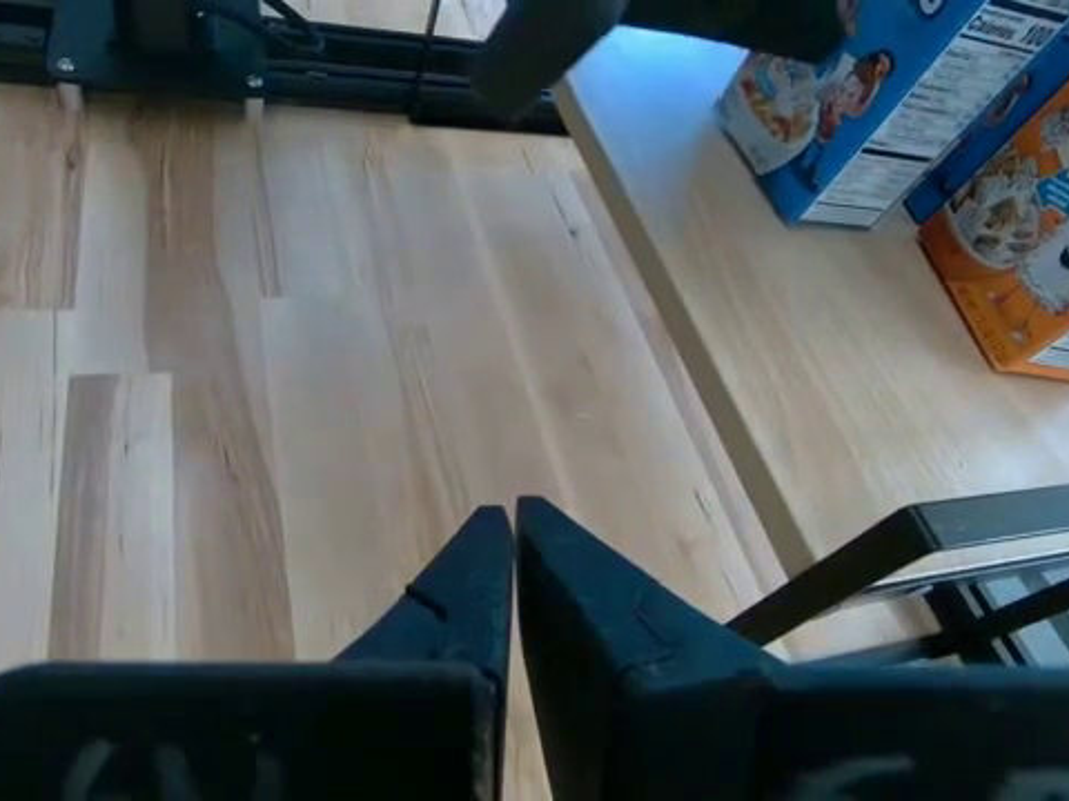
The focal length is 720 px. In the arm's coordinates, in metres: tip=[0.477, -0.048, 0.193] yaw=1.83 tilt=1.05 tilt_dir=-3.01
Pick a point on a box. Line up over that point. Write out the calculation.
Box: at (1036, 236)
Where the gripper would land: (353, 784)
Error right in the image ~ 0.193 m
Error up in the image ~ 0.138 m
Image right, in the arm's axes = (cos(yaw), sin(yaw)) = (cos(1.83), sin(1.83)) = (-0.256, 0.967)
Image up, in the arm's axes = (-sin(yaw), cos(yaw)) = (-0.967, -0.256)
Move = error right * image right + error up * image up = 0.193 * (-0.256, 0.967) + 0.138 * (-0.967, -0.256) = (-0.183, 0.151) m
New position = tip + move = (0.477, -0.048) + (-0.183, 0.151) = (0.294, 0.103) m
Distance to move = sqrt((-0.183)**2 + 0.151**2) = 0.237 m
Lined up before the move (within 0.02 m)? 0.237 >= 0.02, so no
